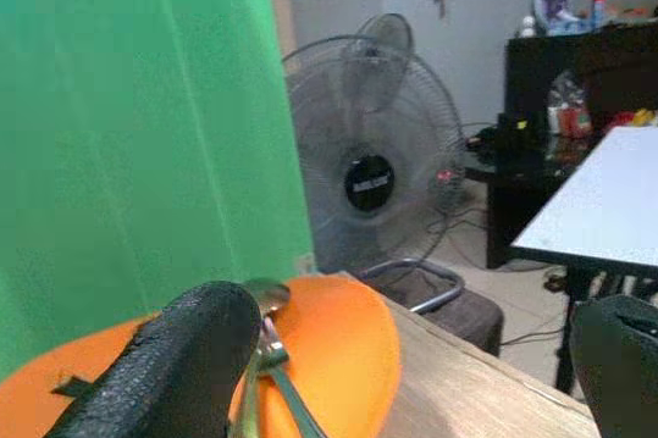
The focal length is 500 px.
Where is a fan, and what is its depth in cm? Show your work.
Pixel: (374, 114)
Endpoints: (362, 36), (401, 267)
Apparent span = √((401 - 362)² + (267 - 36)²) = 234 px
Actual span ≈ 39.6 cm
Depth = focal length × actual span / apparent span = 500 × 39.6 / 234 = 84.6 cm
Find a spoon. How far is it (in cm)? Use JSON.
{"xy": [271, 294], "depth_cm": 33.6}
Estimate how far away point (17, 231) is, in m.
0.34
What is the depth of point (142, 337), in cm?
7.3
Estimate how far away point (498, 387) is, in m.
0.34
